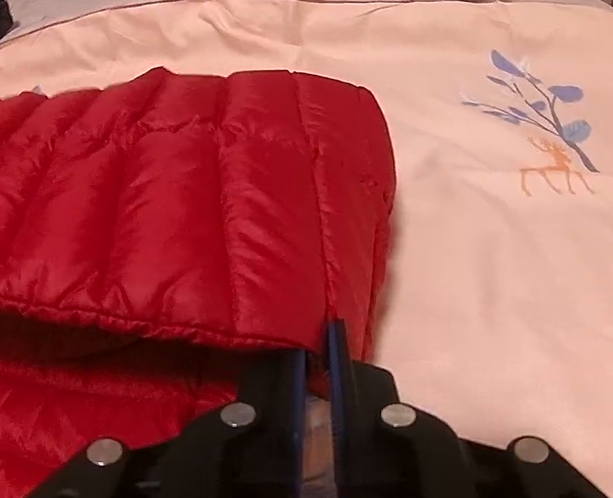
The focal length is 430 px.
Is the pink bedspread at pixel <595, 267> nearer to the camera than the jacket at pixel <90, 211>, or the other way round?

In the comparison between the jacket at pixel <90, 211> and the pink bedspread at pixel <595, 267>, the closer to the camera is the jacket.

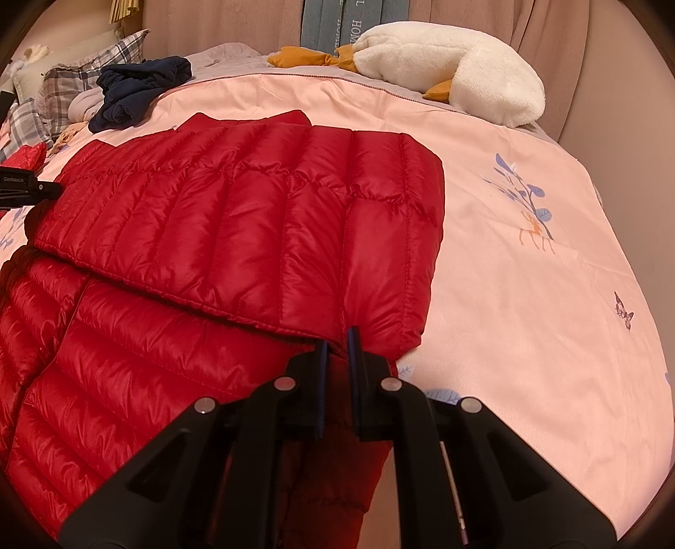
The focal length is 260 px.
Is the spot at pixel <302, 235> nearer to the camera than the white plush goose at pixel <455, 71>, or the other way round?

In the comparison between the white plush goose at pixel <455, 71> and the spot at pixel <302, 235>, the closer to the camera is the spot at pixel <302, 235>.

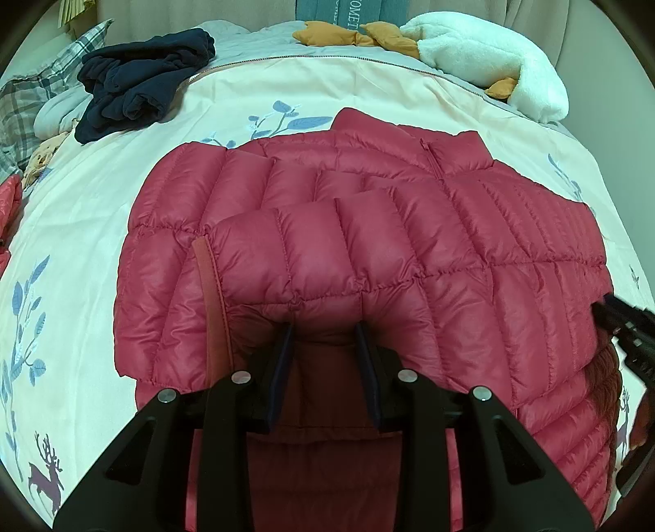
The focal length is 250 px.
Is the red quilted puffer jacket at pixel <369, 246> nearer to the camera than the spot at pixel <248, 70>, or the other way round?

In the comparison between the spot at pixel <248, 70> and the red quilted puffer jacket at pixel <369, 246>, the closer to the camera is the red quilted puffer jacket at pixel <369, 246>.

